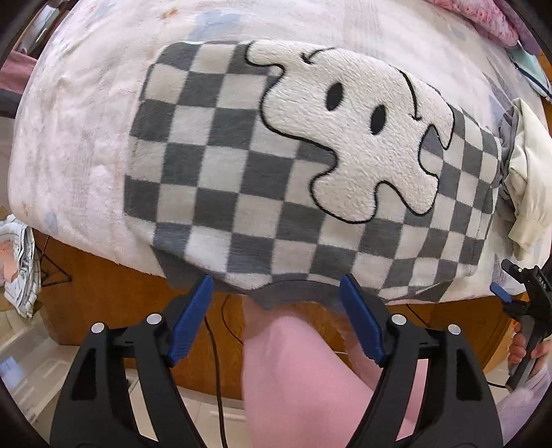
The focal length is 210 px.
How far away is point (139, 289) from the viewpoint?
2.896 feet

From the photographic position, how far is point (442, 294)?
0.878 feet

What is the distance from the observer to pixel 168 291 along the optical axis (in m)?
0.87

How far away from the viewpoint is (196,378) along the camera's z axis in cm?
97.9

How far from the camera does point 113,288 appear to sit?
2.934 ft

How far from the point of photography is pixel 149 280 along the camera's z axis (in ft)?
2.85

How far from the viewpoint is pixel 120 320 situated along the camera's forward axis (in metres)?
0.92

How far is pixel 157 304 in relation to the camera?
0.89 meters
